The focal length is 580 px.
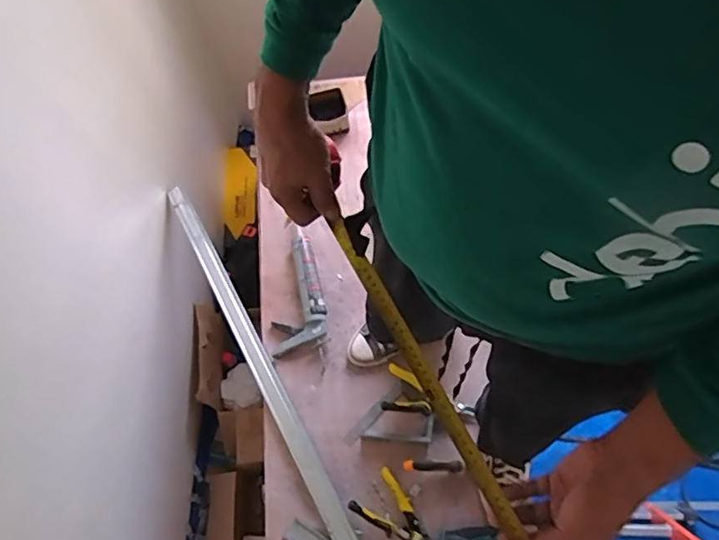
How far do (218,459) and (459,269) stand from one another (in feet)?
5.881

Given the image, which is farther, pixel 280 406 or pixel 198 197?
pixel 198 197

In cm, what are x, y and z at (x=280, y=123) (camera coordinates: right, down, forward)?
(-7.6, -14.1, 56.8)

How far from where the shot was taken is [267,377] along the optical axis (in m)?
1.406

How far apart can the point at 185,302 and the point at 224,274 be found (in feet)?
1.204

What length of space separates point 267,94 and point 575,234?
0.354m

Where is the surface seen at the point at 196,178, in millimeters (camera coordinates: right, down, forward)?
(-550, -308, 1972)

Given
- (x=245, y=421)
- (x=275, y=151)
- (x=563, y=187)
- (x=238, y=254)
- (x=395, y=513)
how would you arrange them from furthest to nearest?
(x=238, y=254), (x=245, y=421), (x=395, y=513), (x=275, y=151), (x=563, y=187)

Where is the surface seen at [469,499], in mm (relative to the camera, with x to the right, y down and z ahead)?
(246, 512, 1279)

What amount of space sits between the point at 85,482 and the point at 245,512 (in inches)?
19.01

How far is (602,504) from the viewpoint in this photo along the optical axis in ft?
1.593

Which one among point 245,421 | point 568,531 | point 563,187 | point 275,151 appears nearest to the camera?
point 563,187

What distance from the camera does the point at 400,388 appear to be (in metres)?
1.371

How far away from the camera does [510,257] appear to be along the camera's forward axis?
0.352 m

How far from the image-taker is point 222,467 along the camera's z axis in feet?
6.399

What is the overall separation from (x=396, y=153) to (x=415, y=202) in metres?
0.037

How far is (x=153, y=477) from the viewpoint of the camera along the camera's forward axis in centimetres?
181.1

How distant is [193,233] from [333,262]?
39.8 cm

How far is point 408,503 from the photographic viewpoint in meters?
1.269

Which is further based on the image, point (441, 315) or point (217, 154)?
point (217, 154)

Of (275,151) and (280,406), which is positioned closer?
(275,151)

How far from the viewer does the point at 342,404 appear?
1.384 metres

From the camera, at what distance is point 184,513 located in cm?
185.2
